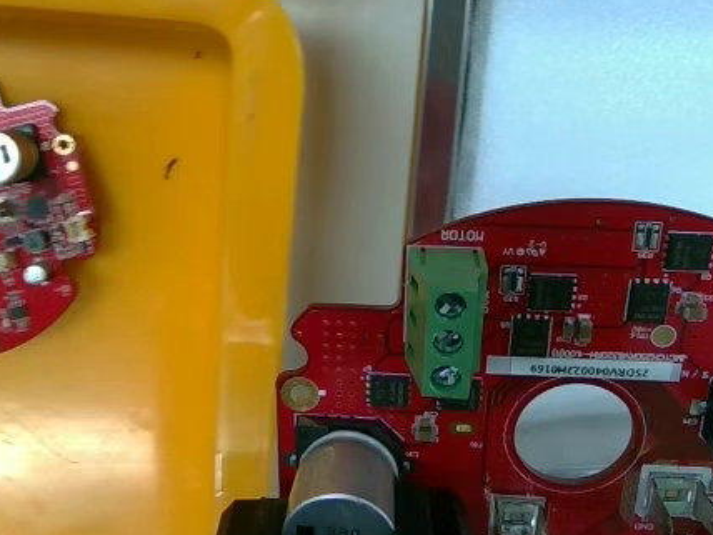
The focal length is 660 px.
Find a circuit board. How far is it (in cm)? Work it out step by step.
Location: (27, 199)
Opposite edges: (29, 104), (29, 339)
Size in pixels = 339 − 104 = 235 px
True size ≈ 7.5 cm
Depth = focal length × true size ÷ size in pixels = 660 × 7.5 ÷ 235 = 21.1 cm
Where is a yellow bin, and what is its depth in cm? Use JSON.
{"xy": [90, 480], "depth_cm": 24.4}
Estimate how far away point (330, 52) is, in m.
0.213
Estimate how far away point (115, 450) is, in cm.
24.1
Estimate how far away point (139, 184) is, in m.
0.216
